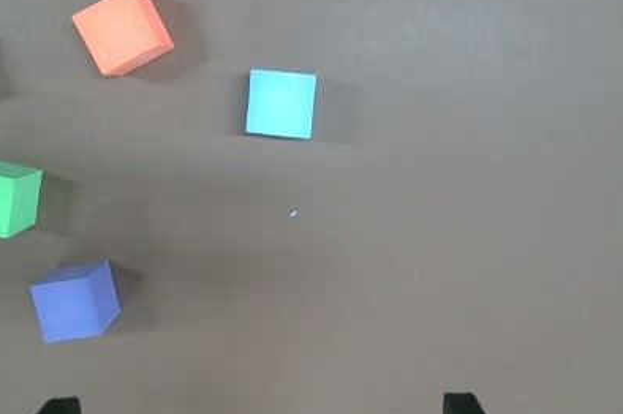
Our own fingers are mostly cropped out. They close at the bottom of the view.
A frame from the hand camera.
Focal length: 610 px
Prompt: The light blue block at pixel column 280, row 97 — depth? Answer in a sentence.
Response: The light blue block at pixel column 280, row 97 is at a depth of 564 mm.

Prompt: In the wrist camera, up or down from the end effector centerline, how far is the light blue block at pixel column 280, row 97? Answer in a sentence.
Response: The TCP, moving up or down in the tool frame to center on the light blue block at pixel column 280, row 97, needs to go 91 mm up.

